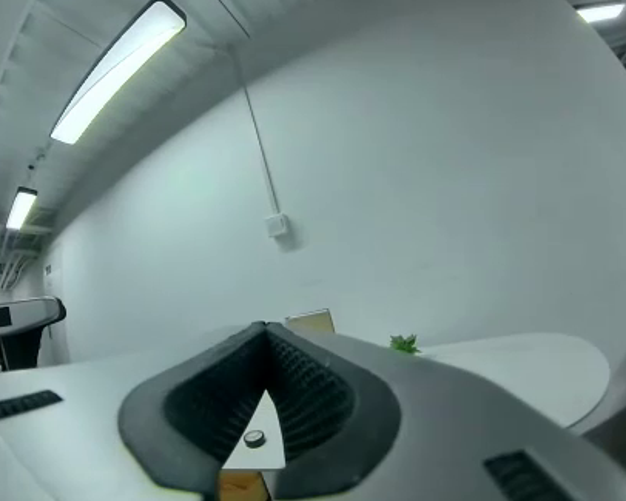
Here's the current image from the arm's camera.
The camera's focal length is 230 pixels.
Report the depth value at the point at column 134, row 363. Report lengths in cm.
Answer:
136.7 centimeters, roughly.
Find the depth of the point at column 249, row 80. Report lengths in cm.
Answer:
Depth: 107.0 centimeters.
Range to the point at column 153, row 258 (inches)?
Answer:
Approximately 50.8 inches.
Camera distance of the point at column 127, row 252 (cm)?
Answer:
The point at column 127, row 252 sits about 140.0 centimeters away.
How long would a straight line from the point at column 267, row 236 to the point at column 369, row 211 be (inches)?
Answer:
Best guess: 17.7 inches.
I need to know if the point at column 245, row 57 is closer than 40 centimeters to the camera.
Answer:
no
